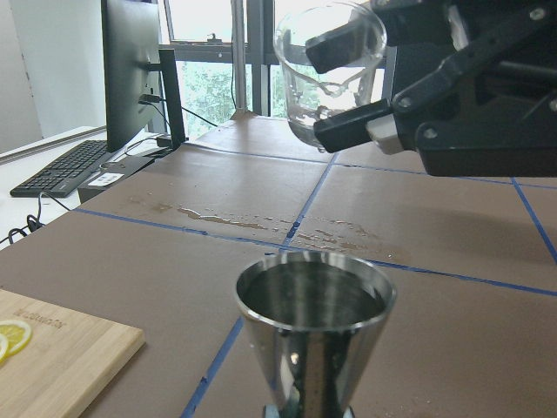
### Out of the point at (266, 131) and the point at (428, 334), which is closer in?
The point at (428, 334), I think.

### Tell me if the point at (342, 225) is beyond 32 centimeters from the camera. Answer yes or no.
yes

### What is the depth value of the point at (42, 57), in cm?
It's 205.0 centimeters away.

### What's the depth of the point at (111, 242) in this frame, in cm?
The camera is 63.1 centimeters from the point at (111, 242).

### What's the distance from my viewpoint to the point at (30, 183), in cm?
Estimated at 105.9 centimeters.

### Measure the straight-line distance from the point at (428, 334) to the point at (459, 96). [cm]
Just about 35.7 centimeters.

